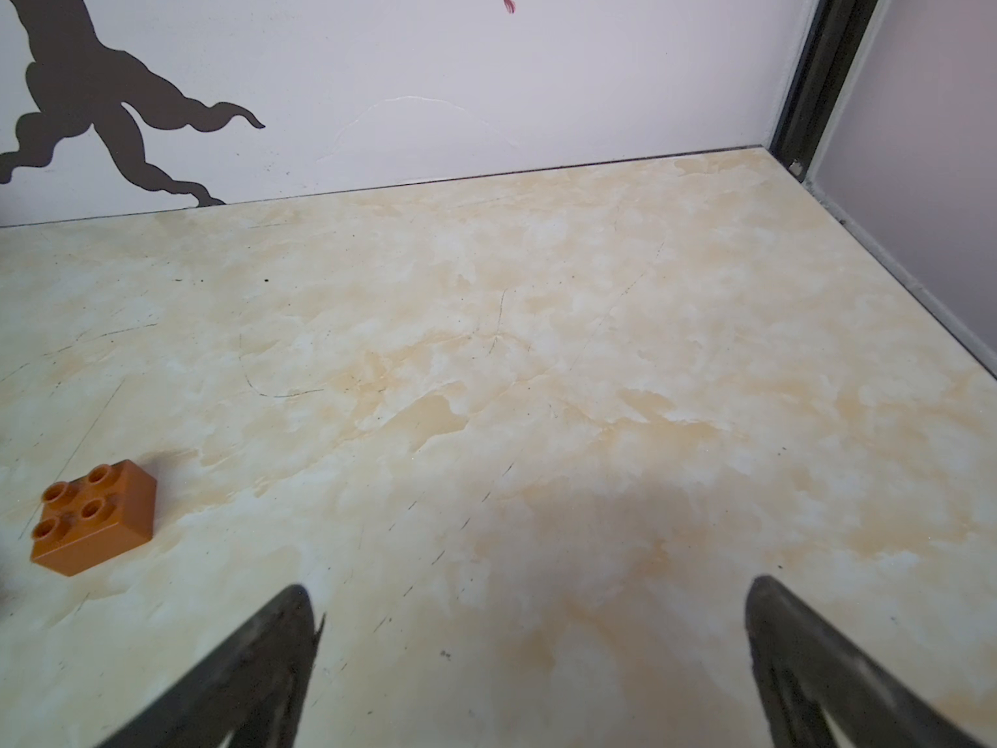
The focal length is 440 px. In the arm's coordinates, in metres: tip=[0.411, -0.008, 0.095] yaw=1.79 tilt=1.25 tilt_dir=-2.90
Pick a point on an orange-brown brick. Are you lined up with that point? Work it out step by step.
Orange-brown brick: at (96, 517)
Where the gripper would land if it went straight down: (543, 690)
Offset right in the picture ≈ -0.181 m
Offset up in the picture ≈ 0.051 m
Picture right, in the arm's axes = (cos(yaw), sin(yaw)) = (cos(1.79), sin(1.79)) = (-0.217, 0.976)
Picture up, in the arm's axes = (-sin(yaw), cos(yaw)) = (-0.976, -0.217)
Move = offset right * picture right + offset up * picture up = -0.181 * (-0.217, 0.976) + 0.051 * (-0.976, -0.217) = (-0.010, -0.188) m
Goal = tip + move = (0.411, -0.008) + (-0.010, -0.188) = (0.401, -0.196) m
Distance to move = sqrt((-0.010)^2 + (-0.188)^2) = 0.188 m
Lined up (within 0.02 m)? 0.188 >= 0.02, so no
